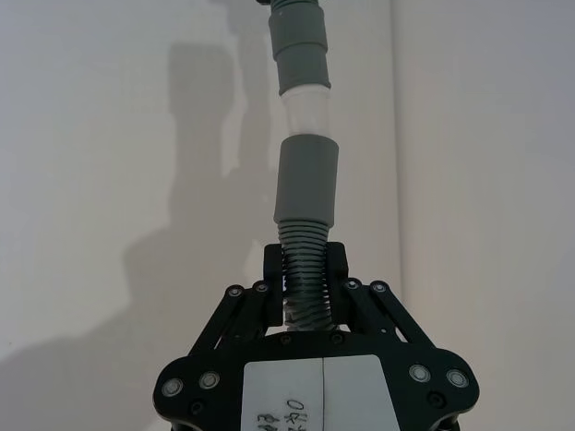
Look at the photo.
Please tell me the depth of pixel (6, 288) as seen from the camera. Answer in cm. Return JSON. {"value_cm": 21.6}
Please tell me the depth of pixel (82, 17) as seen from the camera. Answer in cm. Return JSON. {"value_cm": 23.7}
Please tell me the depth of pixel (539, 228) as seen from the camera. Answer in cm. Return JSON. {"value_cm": 32.4}
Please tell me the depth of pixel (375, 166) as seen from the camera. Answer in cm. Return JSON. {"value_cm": 35.6}
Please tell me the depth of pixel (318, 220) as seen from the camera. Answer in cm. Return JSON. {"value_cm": 16.0}
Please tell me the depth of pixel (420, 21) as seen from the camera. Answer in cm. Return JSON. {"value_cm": 38.2}
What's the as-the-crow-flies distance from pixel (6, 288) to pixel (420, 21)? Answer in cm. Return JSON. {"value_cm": 43.1}
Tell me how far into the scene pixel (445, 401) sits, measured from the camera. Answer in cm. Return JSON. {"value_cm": 9.4}
